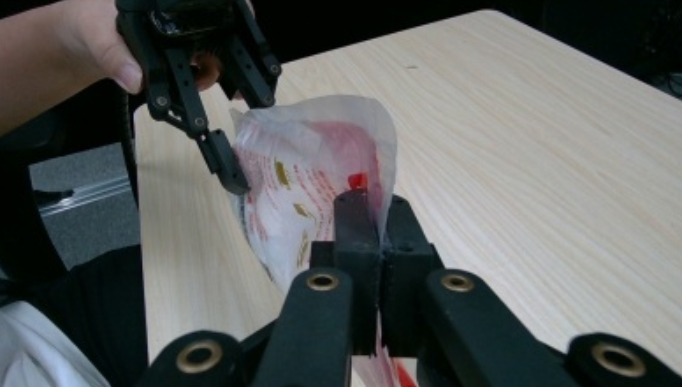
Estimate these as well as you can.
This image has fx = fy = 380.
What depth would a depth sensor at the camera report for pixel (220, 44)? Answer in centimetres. 24.0 cm
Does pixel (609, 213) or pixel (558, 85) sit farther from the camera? Pixel (558, 85)
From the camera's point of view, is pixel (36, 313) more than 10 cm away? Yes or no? Yes
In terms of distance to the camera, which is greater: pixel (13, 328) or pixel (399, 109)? Pixel (399, 109)
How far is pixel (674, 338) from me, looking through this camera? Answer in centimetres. 26.0 cm
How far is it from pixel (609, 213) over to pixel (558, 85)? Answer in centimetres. 21.0 cm
